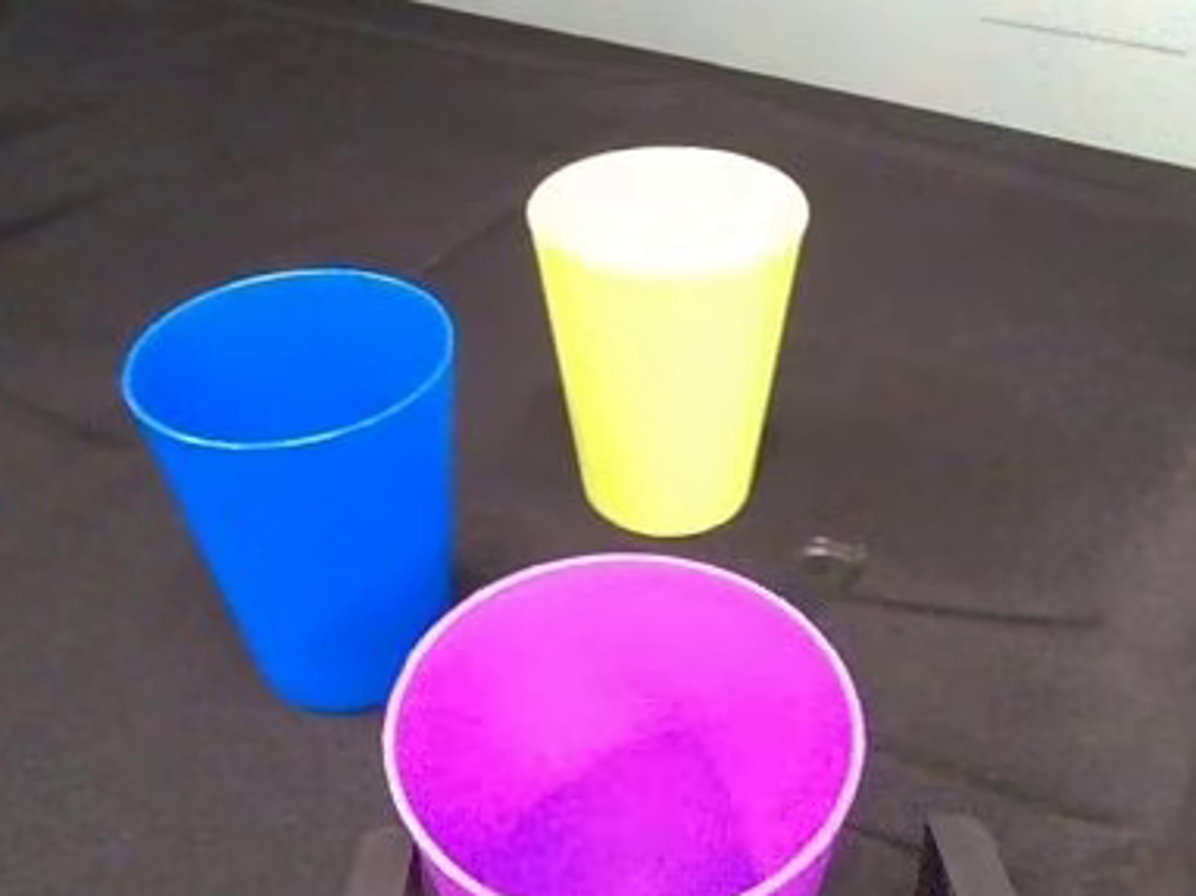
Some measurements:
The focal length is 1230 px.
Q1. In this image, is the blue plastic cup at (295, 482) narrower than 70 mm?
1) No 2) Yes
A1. 2)

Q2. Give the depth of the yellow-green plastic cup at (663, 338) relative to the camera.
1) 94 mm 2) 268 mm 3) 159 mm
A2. 2)

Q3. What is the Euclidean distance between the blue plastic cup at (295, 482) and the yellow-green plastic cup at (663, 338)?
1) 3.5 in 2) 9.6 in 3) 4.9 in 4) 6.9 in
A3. 1)

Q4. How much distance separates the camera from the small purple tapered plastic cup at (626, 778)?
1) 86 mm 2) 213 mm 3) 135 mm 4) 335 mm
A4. 2)

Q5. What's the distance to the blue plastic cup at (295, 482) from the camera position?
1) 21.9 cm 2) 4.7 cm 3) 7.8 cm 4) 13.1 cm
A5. 1)

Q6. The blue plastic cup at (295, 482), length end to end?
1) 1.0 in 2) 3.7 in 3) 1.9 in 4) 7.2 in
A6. 2)

